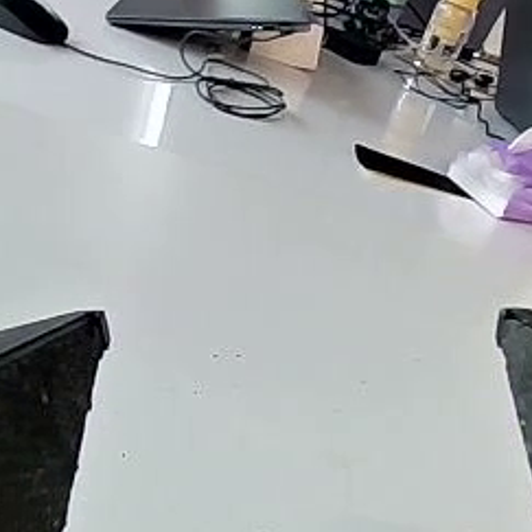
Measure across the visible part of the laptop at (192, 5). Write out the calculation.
Actual size: about 23.7 cm
Opposite edges: (114, 5), (305, 5)
Size in the image = 305 - 114 = 191 px
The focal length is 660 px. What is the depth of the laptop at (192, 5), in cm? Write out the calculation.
Depth = focal length * actual size / size in the image = 660 * 23.7 / 191 = 81.9 cm
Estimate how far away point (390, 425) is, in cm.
31.7
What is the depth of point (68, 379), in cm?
8.8
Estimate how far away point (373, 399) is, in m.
0.329
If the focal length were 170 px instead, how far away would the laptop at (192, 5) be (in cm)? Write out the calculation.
Depth = focal length * actual size / size in the image = 170 * 23.7 / 191 = 21.1 cm
